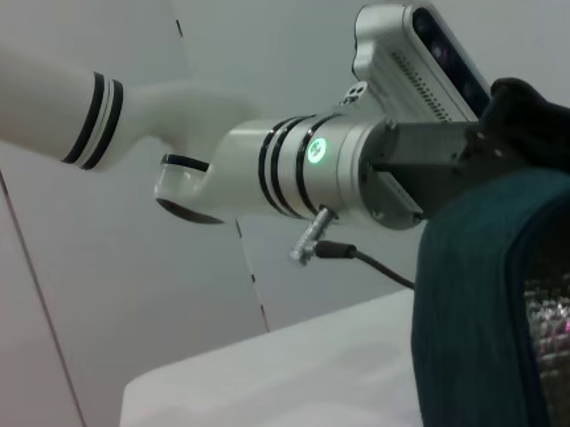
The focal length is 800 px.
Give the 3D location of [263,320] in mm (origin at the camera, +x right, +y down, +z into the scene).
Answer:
(-40, 205, 1551)

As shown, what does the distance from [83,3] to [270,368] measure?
3.126 ft

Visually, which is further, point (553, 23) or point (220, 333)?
point (220, 333)

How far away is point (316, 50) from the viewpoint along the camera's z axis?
1390mm

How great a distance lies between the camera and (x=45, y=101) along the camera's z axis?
46.8cm

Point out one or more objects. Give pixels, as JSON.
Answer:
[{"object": "bag", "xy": [545, 358]}]

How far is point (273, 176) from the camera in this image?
0.436 m

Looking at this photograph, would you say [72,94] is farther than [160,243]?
No

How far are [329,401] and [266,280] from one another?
95.5 cm

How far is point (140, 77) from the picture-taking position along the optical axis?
1.440 meters

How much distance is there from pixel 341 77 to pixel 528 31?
468 mm

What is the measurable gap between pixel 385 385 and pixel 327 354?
9.5 centimetres

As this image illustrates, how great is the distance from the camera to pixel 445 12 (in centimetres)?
120.8

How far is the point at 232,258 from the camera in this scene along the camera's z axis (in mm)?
1528

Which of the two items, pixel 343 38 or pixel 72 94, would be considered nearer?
pixel 72 94

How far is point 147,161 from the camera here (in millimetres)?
1468

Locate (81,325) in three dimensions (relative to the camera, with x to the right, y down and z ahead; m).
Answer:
(-0.383, 0.211, 1.546)

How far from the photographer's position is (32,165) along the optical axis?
1468 mm
